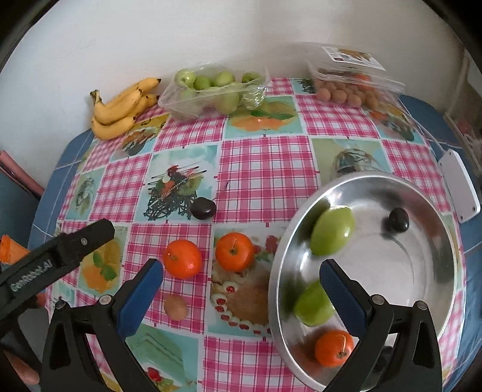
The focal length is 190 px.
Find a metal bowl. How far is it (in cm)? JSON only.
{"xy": [385, 261], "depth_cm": 15.1}
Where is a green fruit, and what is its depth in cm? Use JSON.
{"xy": [333, 228], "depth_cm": 14.9}
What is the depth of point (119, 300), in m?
0.063
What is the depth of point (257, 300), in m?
0.166
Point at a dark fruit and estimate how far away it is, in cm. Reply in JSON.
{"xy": [203, 208], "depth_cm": 19.9}
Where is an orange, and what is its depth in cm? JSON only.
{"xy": [181, 257], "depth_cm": 16.5}
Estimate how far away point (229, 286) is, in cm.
17.7
